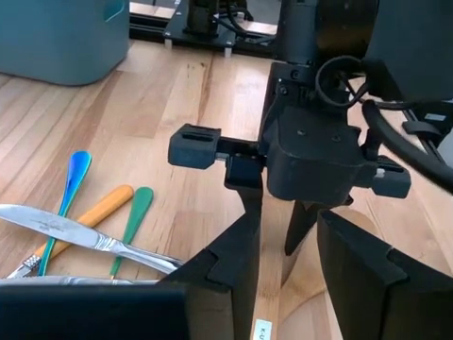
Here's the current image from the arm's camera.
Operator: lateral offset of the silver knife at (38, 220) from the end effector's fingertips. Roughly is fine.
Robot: left by 20 centimeters
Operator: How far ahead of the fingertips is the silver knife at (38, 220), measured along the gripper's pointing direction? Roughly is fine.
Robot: 13 centimeters
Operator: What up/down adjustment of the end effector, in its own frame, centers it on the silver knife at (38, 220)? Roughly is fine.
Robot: down by 7 centimeters
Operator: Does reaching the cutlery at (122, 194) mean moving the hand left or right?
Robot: left
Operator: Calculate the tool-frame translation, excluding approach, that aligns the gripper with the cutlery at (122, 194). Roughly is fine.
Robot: left by 15 centimeters and down by 6 centimeters
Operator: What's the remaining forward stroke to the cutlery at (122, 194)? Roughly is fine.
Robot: 17 centimeters
